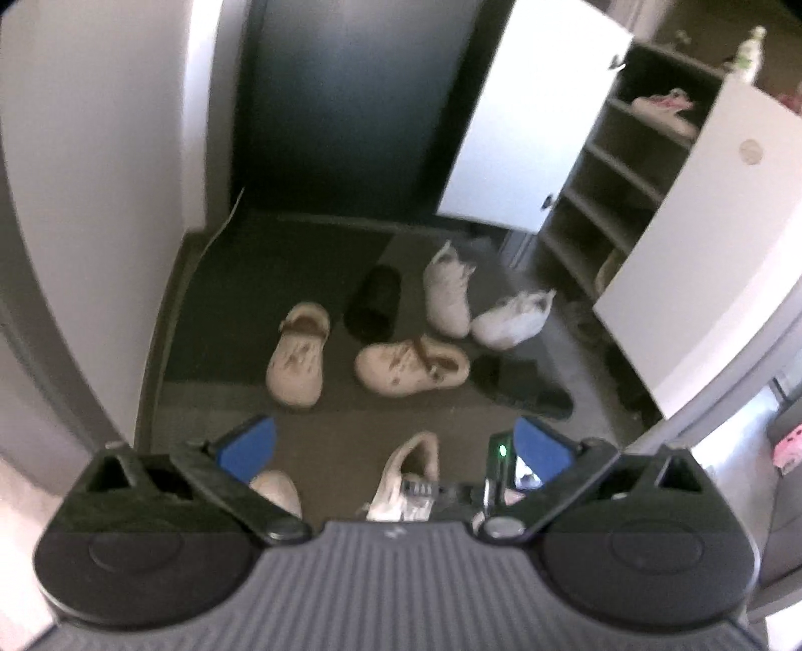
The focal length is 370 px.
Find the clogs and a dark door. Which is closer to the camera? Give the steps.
Clogs: pixel (298, 356), depth: about 68.9 cm
Dark door: pixel (351, 100), depth: about 92.2 cm
Compare the depths: 68.9 < 92.2
Answer: clogs
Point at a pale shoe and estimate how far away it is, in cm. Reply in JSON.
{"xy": [662, 108], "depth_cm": 62.5}
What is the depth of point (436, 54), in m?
0.857
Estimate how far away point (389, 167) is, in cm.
111.1
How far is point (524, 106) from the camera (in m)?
0.825
